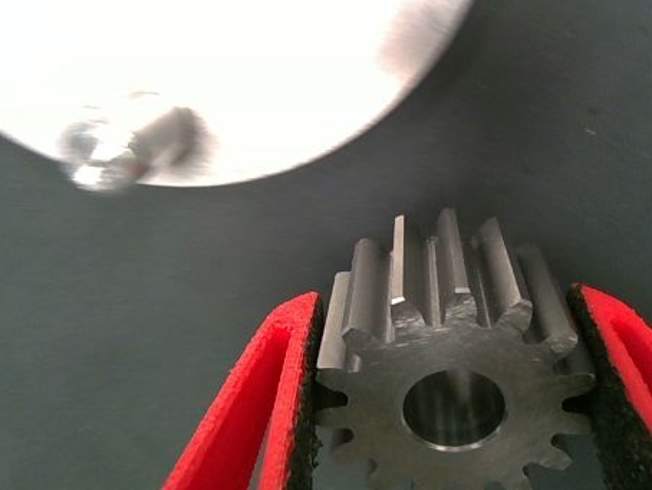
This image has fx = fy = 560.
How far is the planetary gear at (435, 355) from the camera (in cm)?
8.0
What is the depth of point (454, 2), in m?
0.110
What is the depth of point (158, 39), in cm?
11.3
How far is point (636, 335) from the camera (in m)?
0.079
